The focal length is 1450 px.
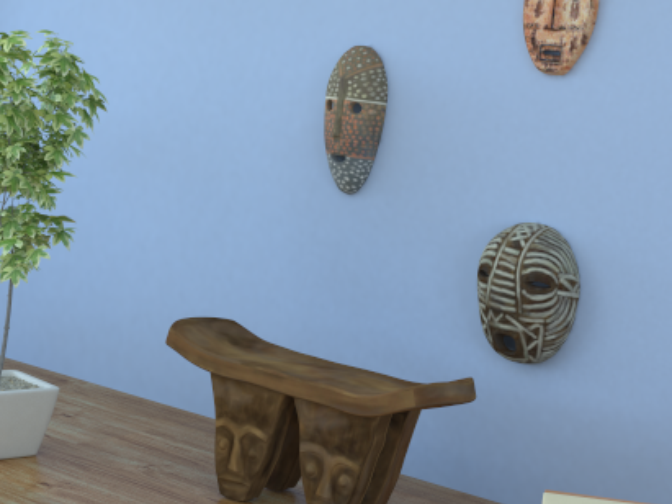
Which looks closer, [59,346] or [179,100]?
[179,100]

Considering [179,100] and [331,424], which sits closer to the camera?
[331,424]

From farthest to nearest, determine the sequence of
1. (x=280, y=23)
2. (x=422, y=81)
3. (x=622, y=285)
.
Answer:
1. (x=280, y=23)
2. (x=422, y=81)
3. (x=622, y=285)

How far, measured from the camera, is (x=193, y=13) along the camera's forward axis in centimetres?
568

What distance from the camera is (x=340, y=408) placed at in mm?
4339

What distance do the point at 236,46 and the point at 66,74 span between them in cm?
100

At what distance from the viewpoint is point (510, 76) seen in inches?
190

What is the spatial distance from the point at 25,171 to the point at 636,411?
82.6 inches

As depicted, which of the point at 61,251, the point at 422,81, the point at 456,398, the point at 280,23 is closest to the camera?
the point at 456,398

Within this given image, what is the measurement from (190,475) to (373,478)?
2.25ft

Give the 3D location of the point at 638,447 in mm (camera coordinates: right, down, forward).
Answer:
(946, 607, 4611)

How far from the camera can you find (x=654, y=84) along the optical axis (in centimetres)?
453

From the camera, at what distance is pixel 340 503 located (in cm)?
439

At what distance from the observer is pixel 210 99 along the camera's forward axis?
564 cm

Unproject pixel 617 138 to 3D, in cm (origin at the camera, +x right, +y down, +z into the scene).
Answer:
(90, -36, 461)

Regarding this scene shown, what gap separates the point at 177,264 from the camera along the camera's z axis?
5.77 m

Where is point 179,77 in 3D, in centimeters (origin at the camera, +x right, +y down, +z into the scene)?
(-63, -69, 574)

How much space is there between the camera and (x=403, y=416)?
445 centimetres

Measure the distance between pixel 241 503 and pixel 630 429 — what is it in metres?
1.24

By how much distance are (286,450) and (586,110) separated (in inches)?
57.4

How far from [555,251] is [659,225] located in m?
0.35

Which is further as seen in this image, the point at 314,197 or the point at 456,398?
the point at 314,197

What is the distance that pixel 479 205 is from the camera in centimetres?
493
